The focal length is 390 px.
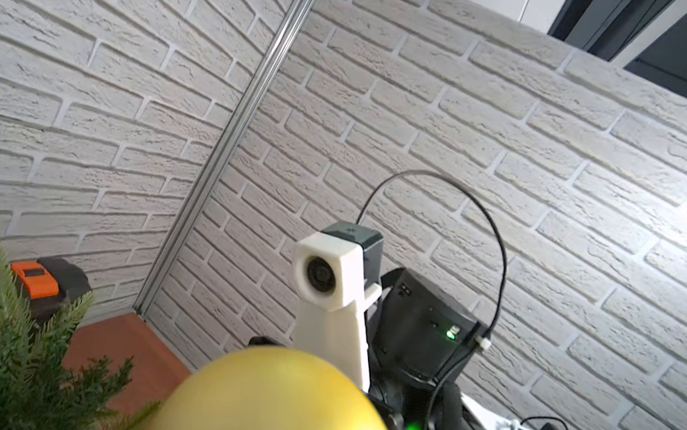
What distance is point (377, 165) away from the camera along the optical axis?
2.768 ft

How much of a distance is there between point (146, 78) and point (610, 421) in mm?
967

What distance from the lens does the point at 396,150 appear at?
834 mm

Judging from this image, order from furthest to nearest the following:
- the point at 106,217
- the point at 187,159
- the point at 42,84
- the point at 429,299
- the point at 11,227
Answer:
the point at 187,159 > the point at 106,217 > the point at 11,227 > the point at 42,84 > the point at 429,299

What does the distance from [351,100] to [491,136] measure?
0.910ft

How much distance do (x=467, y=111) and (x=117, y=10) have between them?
2.053 feet

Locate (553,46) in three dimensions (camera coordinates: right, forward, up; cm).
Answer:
(35.6, 77.3, 27.5)

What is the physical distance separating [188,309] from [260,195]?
0.34m

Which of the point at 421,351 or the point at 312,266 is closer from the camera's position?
the point at 312,266

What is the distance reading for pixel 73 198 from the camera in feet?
1.98

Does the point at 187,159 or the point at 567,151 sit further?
the point at 187,159

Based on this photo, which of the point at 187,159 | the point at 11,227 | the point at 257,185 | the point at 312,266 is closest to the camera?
the point at 312,266

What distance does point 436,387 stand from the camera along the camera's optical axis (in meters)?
0.31

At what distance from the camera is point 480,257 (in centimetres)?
80.6

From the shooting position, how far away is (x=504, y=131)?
0.79m

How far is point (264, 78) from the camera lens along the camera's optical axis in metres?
0.88

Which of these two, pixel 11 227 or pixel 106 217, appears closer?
pixel 11 227

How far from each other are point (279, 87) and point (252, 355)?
0.86 metres

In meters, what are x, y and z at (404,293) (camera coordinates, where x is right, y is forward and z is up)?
(0.042, 0.304, -0.055)

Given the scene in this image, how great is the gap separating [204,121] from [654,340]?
2.930 ft

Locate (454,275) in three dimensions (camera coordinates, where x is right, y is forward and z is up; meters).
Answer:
(0.206, 0.816, -0.112)

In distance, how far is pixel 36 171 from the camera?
20.13 inches

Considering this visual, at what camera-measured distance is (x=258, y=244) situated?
35.68 inches
